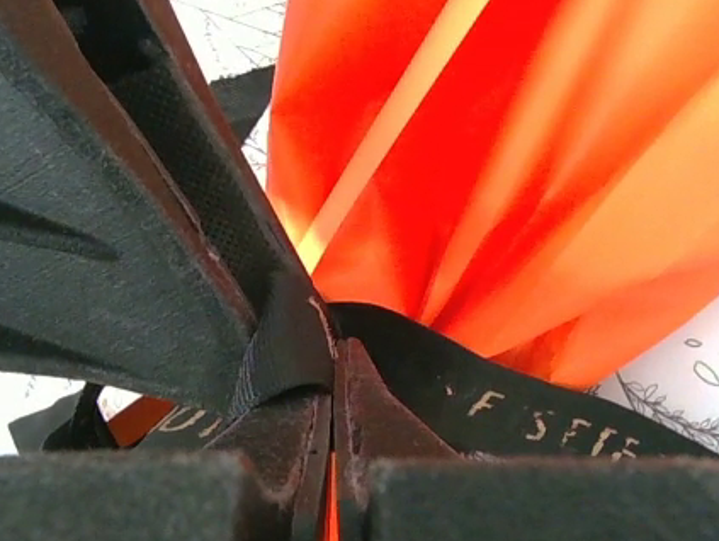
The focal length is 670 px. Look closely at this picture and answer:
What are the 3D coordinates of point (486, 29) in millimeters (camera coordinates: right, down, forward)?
(33, -62, 172)

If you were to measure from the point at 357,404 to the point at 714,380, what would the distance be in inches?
5.27

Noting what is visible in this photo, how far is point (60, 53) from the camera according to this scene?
8.0cm

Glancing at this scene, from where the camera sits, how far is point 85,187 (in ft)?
0.282

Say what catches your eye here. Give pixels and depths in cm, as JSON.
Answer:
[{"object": "ribbon", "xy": [527, 432], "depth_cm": 17.0}]

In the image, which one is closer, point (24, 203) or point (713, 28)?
point (24, 203)

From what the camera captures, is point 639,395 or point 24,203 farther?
point 639,395

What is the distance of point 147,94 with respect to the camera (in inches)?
4.23

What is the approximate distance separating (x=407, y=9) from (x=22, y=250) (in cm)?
11.8

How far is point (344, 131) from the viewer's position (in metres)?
0.180

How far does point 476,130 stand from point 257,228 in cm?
8.4

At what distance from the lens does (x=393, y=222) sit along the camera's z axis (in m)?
0.183

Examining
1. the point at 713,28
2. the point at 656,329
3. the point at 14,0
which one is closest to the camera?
the point at 14,0

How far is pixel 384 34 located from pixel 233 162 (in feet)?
0.254

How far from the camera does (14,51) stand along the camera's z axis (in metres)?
0.072

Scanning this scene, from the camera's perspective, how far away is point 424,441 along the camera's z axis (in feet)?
0.292

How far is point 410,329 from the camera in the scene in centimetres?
15.6

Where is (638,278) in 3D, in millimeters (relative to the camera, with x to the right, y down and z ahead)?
(64, 2, 154)
